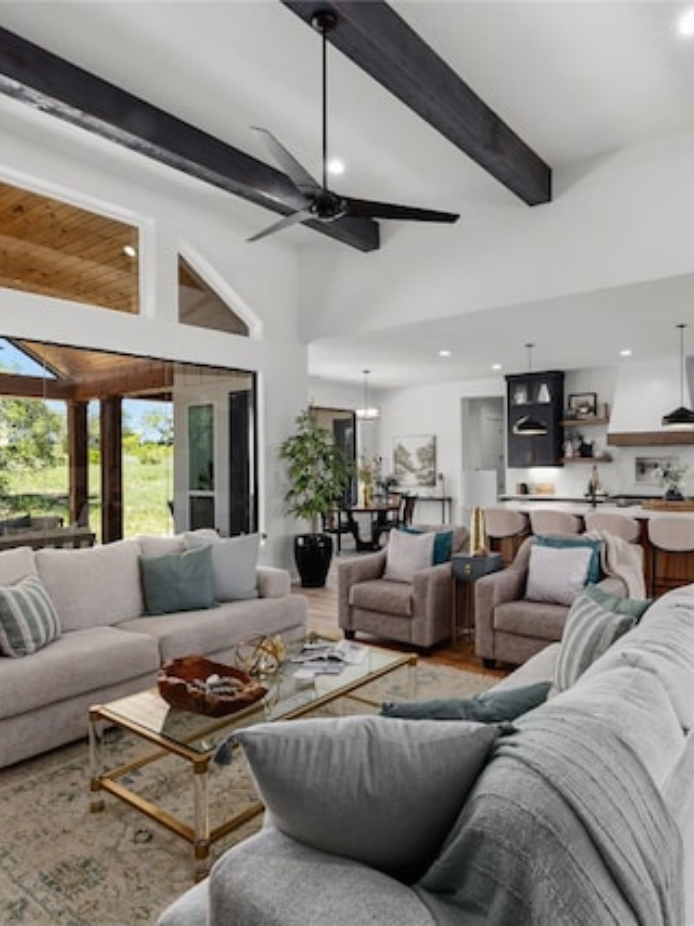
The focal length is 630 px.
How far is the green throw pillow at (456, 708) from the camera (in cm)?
141.5
